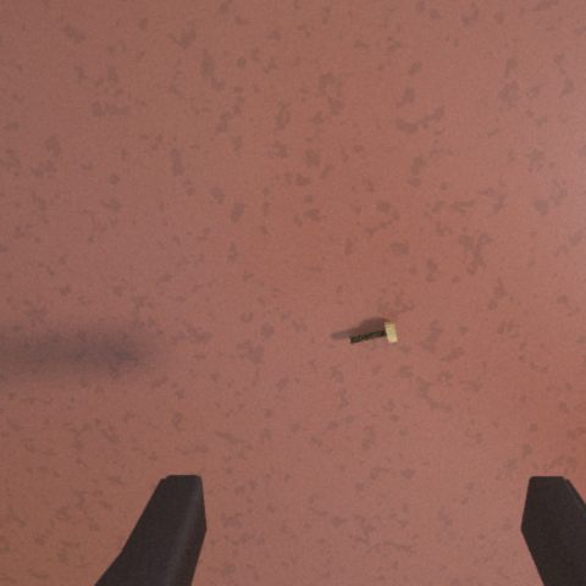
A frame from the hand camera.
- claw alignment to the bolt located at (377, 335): right: 1 cm, up: 0 cm
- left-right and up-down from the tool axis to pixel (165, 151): left: 8 cm, up: 8 cm
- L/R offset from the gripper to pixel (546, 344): right: 9 cm
